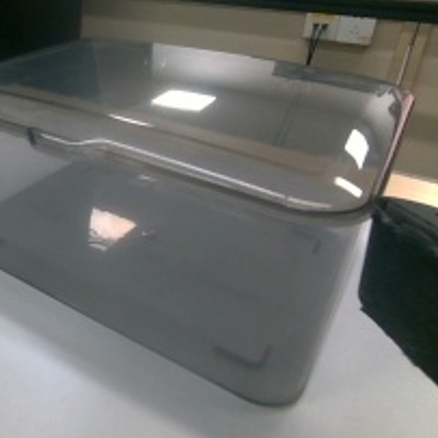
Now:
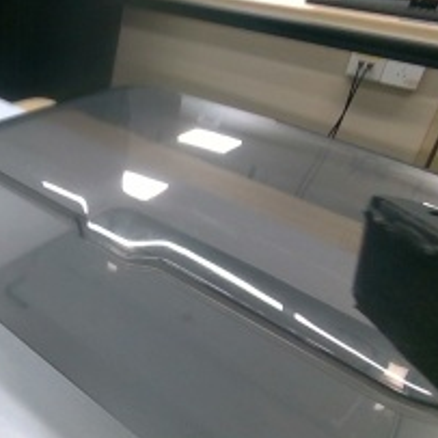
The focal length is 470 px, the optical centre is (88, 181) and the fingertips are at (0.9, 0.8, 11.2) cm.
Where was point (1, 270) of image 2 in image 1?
out of view
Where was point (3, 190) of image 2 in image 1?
out of view
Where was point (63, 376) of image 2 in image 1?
[42, 295]
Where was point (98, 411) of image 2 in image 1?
[76, 317]
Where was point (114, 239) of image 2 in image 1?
[63, 142]
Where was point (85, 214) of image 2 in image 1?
[39, 127]
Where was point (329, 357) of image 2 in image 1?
[249, 197]
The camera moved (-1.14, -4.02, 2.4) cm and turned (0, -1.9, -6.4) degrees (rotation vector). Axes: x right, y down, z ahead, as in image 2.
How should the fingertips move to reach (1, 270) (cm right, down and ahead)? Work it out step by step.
In image 1: out of view, so can't triangulate
Depth ≈ 24.9 cm
Right of the camera = (x − centre x) × depth / focal length = (1 − 88) × 24.9 / 470 = -4.6 cm
Down from the camera = (y − centre y) × depth / focal length = (270 − 181) × 24.9 / 470 = 4.7 cm
Offset = (right, down, depth) − fingertips = (-4.6, 4.7, 24.9) − (0.9, 0.8, 11.2) = (-5.5, 3.9, 13.7) cm
Would the fingertips close on that exact spot? no
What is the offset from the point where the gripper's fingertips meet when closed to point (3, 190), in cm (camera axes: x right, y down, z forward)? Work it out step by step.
In image 1: out of view, so can't triangulate
Depth ≈ 22.3 cm
Right of the camera = (x − centre x) × depth / focal length = (3 − 88) × 22.3 / 470 = -4.0 cm
Down from the camera = (y − centre y) × depth / focal length = (190 − 181) × 22.3 / 470 = 0.4 cm
Offset = (right, down, depth) − fingertips = (-4.0, 0.4, 22.3) − (0.9, 0.8, 11.2) = (-4.9, -0.4, 11.1) cm
Would the fingertips close on that exact spot? no
